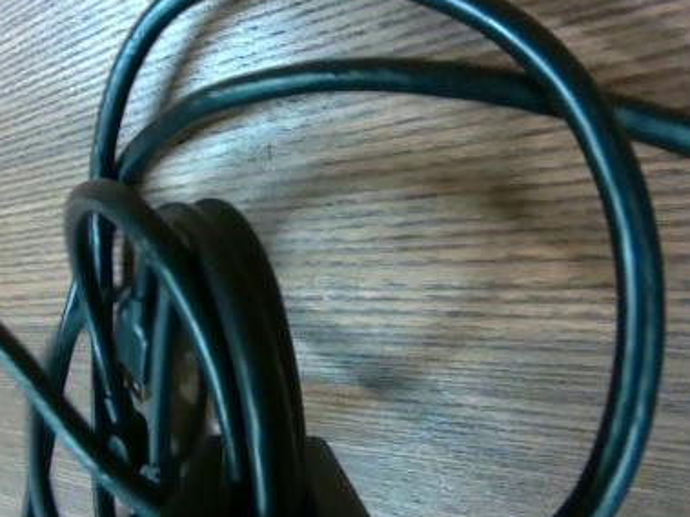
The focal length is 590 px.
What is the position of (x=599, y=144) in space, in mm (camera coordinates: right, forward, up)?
(35, 87, 16)

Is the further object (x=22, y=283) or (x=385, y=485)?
(x=22, y=283)

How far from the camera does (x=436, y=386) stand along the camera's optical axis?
0.429ft

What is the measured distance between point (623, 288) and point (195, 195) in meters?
0.095

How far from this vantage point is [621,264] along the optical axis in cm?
8.7

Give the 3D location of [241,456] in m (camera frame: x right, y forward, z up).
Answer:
(-0.013, 0.073, -0.025)

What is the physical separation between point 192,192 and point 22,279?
84 mm

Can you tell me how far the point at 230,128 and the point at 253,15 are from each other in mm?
25

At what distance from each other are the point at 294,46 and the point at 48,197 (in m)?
0.094

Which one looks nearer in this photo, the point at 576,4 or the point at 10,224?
the point at 576,4

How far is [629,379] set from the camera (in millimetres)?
87

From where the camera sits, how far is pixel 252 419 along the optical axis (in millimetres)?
73

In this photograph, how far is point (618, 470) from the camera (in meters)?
0.088

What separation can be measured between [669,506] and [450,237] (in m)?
0.064

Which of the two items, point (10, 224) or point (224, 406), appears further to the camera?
point (10, 224)

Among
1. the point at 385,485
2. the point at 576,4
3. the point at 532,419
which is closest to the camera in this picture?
the point at 576,4

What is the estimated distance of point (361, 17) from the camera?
0.113 m

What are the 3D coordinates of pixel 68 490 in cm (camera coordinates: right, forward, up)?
(-10.4, 21.2, -8.8)

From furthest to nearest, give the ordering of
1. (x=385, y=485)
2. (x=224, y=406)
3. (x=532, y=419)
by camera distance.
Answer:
(x=385, y=485) → (x=532, y=419) → (x=224, y=406)

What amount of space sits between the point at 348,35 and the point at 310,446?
0.250 feet

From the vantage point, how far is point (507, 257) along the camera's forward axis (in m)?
0.116

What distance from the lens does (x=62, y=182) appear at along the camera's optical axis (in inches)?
6.37

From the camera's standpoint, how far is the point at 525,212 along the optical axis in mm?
112
